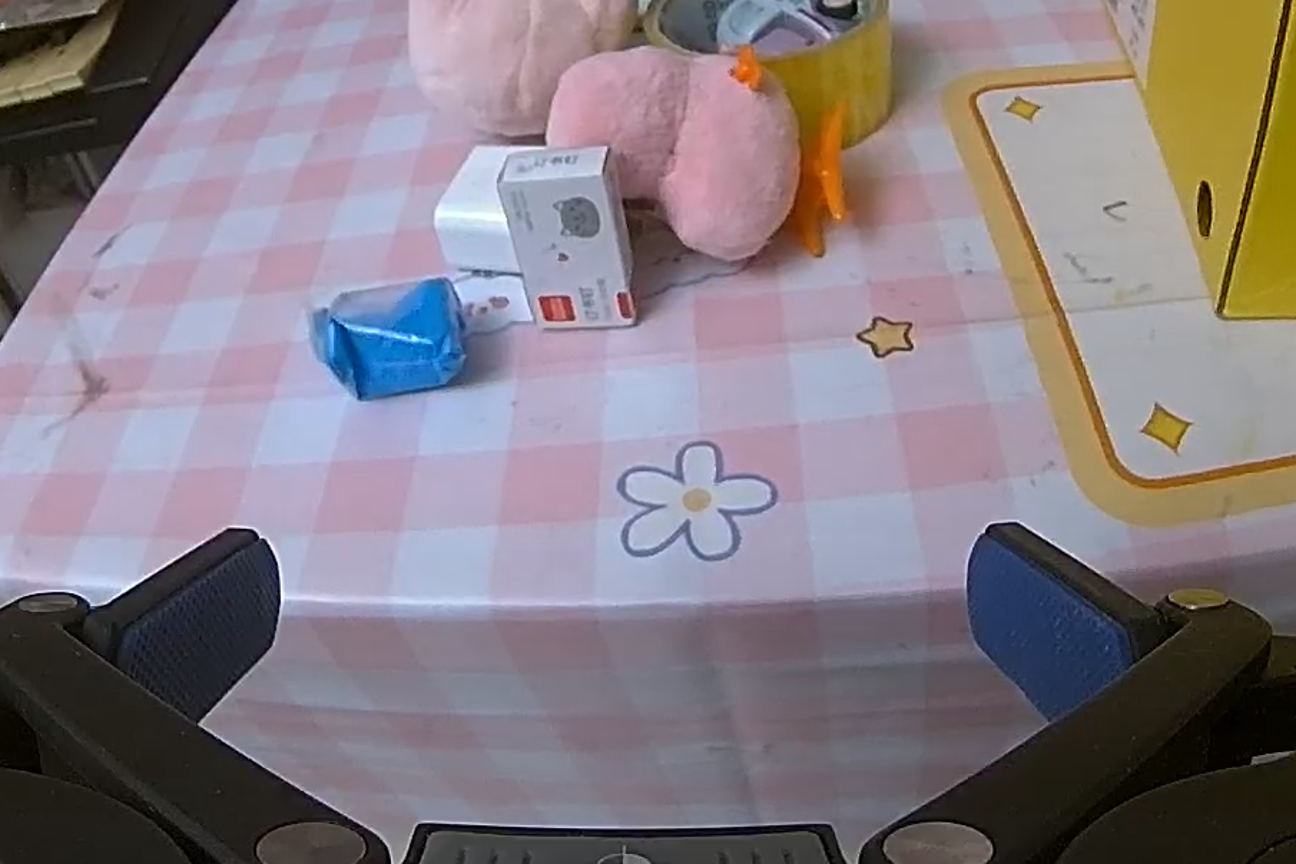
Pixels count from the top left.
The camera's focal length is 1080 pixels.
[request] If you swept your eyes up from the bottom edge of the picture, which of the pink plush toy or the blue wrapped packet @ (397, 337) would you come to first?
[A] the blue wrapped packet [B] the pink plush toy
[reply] [A] the blue wrapped packet
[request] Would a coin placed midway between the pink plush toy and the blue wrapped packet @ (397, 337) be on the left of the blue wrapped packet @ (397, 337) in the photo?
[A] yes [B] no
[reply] [B] no
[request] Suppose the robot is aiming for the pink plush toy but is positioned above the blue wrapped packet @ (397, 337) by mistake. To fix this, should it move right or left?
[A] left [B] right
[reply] [B] right
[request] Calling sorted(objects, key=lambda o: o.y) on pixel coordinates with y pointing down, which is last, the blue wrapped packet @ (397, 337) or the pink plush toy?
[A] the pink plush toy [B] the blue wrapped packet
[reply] [B] the blue wrapped packet
